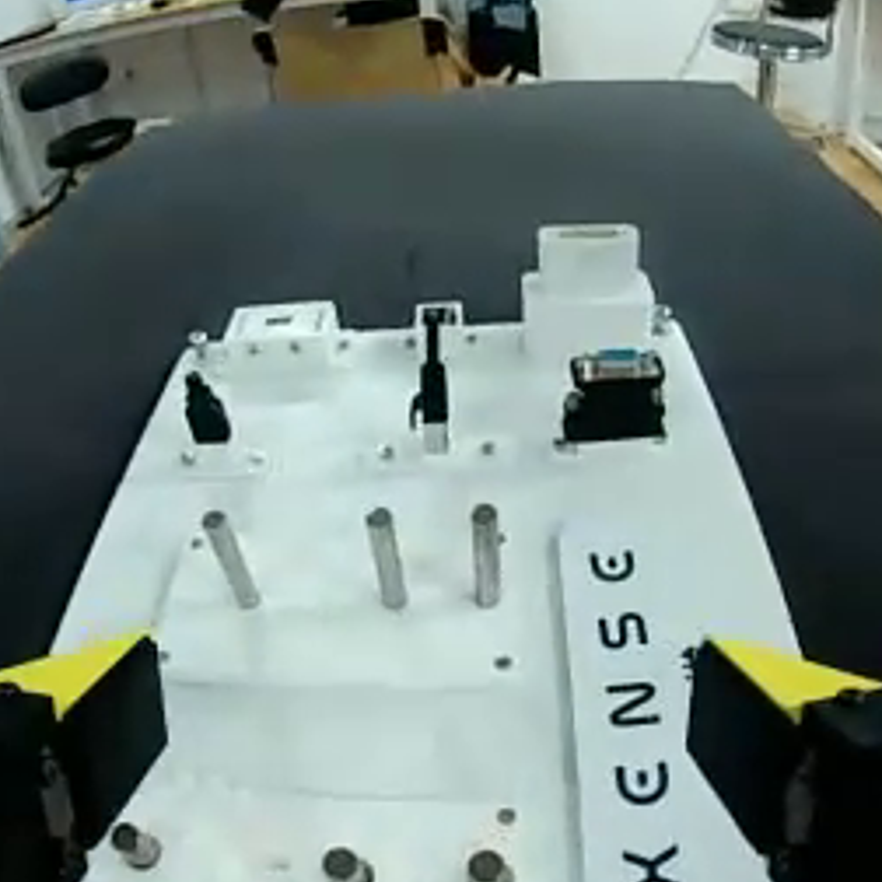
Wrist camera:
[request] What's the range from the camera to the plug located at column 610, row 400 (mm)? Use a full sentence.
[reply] The plug located at column 610, row 400 has a depth from the camera of 267 mm.
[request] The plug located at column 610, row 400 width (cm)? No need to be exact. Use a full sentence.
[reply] Measured across, the plug located at column 610, row 400 comes to 4 cm.
